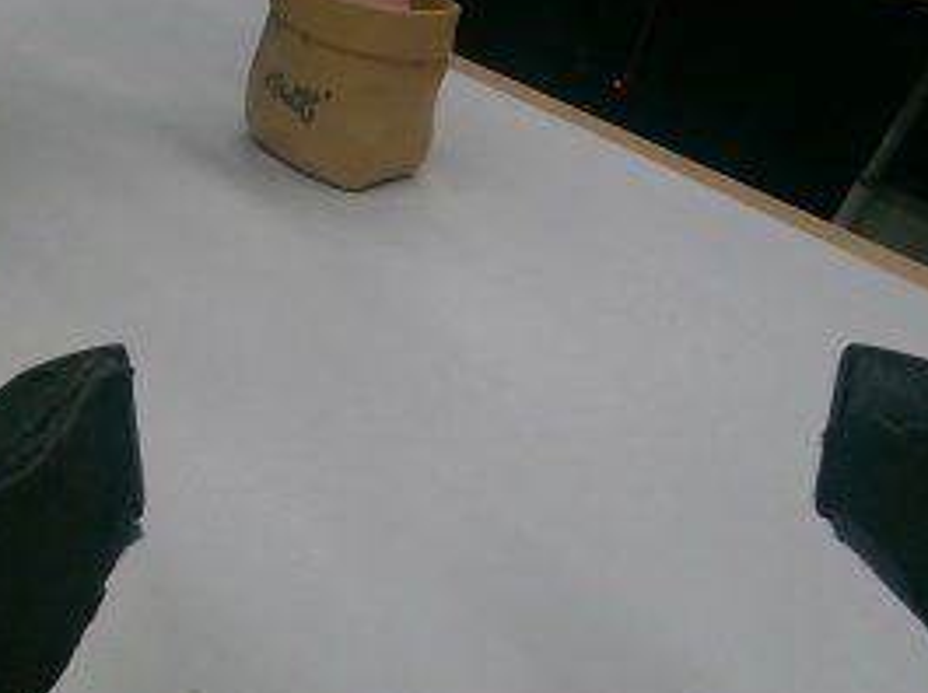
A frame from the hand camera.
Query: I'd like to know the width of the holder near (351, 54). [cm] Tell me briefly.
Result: Around 7.7 centimetres across.
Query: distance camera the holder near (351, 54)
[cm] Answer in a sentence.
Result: I'd estimate 29.5 centimetres.
